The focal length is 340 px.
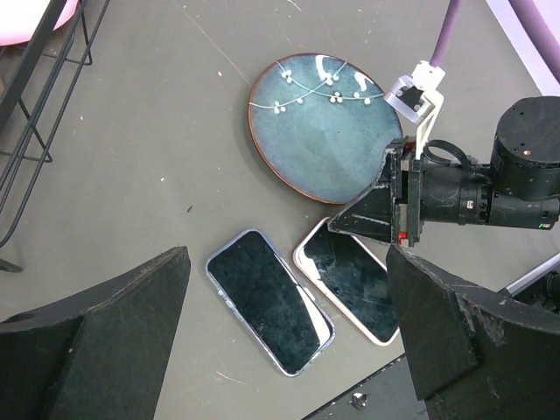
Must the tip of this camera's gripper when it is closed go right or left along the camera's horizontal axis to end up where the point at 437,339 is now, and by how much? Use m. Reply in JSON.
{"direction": "right", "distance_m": 0.044}

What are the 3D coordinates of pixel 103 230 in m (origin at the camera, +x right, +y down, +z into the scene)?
(-0.178, 0.020, 0.334)

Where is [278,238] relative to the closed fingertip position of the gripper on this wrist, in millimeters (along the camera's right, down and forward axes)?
(-8, 12, 240)

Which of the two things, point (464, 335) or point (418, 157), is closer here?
point (464, 335)

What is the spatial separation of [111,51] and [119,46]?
1.1 cm

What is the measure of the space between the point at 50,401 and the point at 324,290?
0.327 meters

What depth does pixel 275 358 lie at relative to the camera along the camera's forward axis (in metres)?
0.342

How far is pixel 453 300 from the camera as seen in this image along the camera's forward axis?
89 mm

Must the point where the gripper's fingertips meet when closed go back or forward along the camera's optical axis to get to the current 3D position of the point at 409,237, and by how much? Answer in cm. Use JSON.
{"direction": "forward", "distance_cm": 16.9}

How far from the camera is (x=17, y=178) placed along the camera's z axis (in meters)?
0.325

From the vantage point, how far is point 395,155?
30.8cm

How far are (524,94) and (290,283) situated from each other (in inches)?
22.64

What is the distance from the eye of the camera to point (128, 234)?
341 millimetres

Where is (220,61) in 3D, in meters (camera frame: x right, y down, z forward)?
(-0.082, -0.189, 0.433)

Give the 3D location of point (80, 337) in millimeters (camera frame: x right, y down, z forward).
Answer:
(-44, 27, 73)

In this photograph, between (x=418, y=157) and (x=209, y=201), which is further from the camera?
(x=209, y=201)

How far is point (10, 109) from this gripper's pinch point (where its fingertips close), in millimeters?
194

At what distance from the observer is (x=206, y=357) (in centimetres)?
33.1

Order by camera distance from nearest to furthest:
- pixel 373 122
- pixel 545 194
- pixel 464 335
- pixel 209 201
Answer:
pixel 464 335 → pixel 545 194 → pixel 209 201 → pixel 373 122

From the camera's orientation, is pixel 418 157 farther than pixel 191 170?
No

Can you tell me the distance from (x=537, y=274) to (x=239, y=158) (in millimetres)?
461

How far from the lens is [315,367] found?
360mm

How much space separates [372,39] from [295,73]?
0.584 feet

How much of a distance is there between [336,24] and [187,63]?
0.245 meters

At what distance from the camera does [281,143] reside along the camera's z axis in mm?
411

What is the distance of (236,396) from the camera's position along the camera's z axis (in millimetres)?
329

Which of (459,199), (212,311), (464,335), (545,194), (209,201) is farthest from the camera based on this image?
(209,201)
